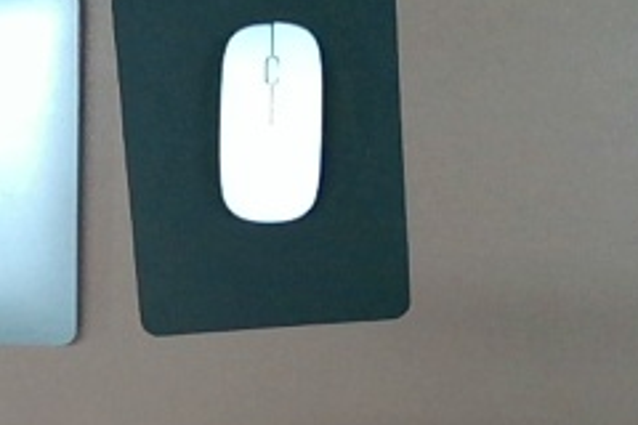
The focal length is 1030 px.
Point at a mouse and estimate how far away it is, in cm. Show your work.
Pixel: (269, 75)
Edges: (271, 22), (271, 221)
Size in pixels = 221 - 22 = 199 px
Physical size ~ 11.4 cm
Depth = focal length * physical size / size in pixels = 1030 * 11.4 / 199 = 59.0 cm
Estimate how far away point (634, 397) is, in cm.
63.3
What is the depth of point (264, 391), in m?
0.639
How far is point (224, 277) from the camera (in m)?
0.627
